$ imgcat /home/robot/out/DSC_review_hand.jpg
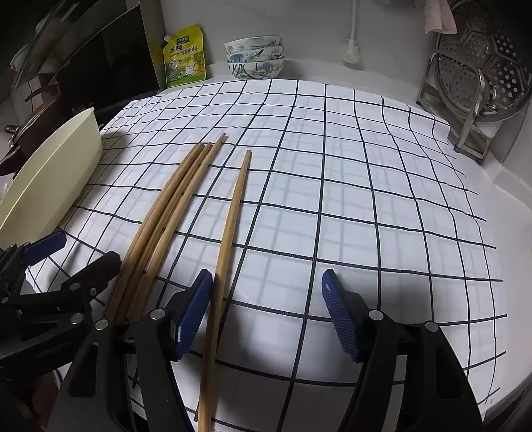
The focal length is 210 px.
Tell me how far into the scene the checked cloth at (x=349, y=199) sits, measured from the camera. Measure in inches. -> Approximately 6.3 inches
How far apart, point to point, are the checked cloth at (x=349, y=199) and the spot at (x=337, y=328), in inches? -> Approximately 4.3 inches
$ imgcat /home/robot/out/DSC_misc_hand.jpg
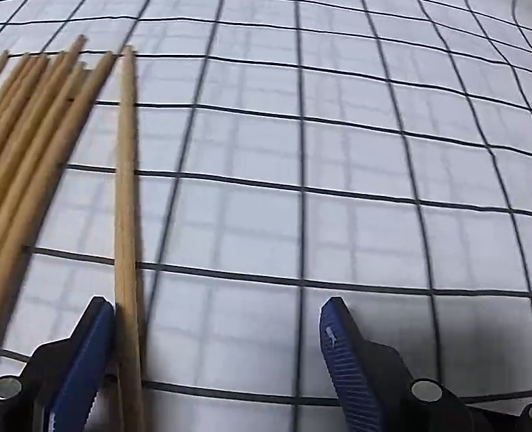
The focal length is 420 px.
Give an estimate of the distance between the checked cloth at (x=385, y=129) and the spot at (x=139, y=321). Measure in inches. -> Approximately 5.2 inches
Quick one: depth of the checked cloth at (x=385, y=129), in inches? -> Approximately 7.1 inches
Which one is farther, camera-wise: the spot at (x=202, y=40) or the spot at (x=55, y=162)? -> The spot at (x=202, y=40)
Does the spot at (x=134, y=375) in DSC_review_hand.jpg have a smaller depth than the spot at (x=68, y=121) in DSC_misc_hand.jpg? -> Yes
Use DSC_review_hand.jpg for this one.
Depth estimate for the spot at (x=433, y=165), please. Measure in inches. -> Approximately 7.2 inches
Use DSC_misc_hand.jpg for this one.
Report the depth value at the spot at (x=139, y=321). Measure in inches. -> Approximately 4.8 inches
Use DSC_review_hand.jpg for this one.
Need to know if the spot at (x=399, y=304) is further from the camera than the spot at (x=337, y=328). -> Yes
